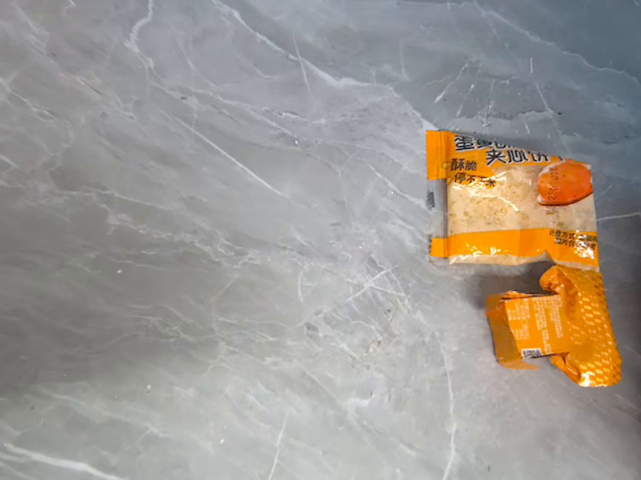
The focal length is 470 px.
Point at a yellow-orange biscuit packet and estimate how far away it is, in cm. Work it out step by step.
Pixel: (559, 327)
Edge pixels: (494, 346), (610, 319)
Apparent span = √((610 - 494)² + (346 - 319)²) = 119 px
Actual span ≈ 7.1 cm
Depth = focal length · actual span / apparent span = 470 · 7.1 / 119 = 28.0 cm
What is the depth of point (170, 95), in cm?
24.7
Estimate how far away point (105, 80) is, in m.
0.239
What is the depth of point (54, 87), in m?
0.231
